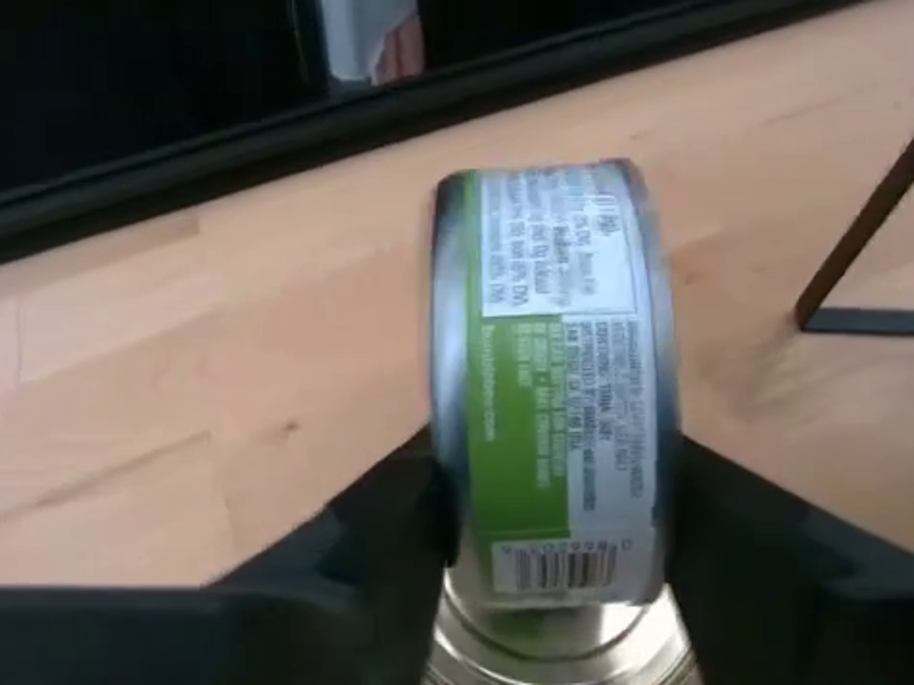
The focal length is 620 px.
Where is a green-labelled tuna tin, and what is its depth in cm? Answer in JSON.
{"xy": [555, 352], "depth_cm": 8.4}
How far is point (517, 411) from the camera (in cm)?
8.3
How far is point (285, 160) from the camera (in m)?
0.275
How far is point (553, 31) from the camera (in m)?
0.326
